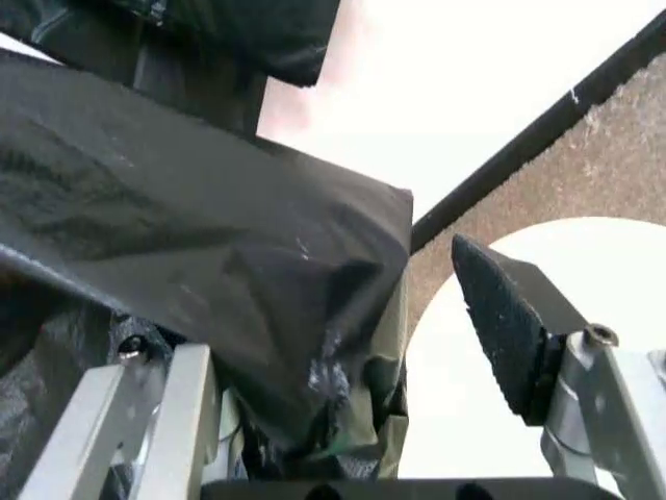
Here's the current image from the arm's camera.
closer to viewer pixel (x=305, y=70) vs pixel (x=292, y=107): Pixel (x=305, y=70).
direct distance pixel (x=292, y=107)–pixel (x=280, y=123): 2 cm.
camera range to pixel (x=314, y=126): 44 cm.
est. distance pixel (x=283, y=127) to pixel (x=305, y=70): 15 cm.
